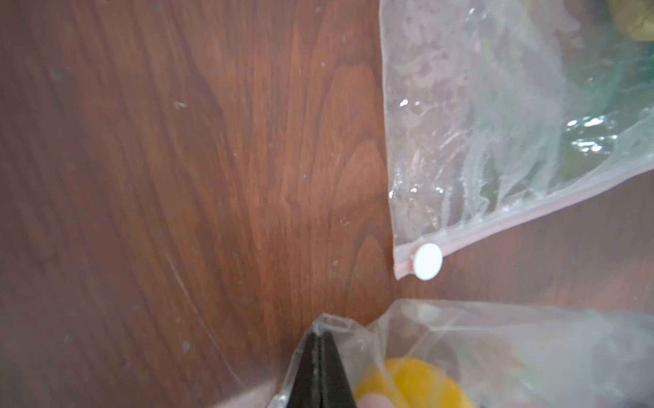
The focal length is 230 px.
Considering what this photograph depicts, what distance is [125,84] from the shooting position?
0.202 ft

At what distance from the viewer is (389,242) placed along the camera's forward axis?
0.343ft

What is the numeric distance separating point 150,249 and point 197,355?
39mm

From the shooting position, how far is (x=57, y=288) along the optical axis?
0.207ft

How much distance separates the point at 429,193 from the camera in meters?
0.105

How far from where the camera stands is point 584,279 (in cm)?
18.9

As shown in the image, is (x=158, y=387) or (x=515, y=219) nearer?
(x=158, y=387)

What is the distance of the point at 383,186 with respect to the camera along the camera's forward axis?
98mm

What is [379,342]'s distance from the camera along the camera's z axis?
111 millimetres

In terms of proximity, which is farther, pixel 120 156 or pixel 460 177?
pixel 460 177

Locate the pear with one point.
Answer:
(407, 381)

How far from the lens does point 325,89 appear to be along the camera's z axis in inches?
3.23

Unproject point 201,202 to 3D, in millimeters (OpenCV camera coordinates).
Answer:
(-39, -2, 73)

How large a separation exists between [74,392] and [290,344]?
0.219 feet

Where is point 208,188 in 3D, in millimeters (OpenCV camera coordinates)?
(-36, -6, 73)

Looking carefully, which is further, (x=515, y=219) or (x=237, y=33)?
(x=515, y=219)

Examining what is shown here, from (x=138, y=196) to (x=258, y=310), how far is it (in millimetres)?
53

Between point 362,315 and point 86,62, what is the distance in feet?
0.402
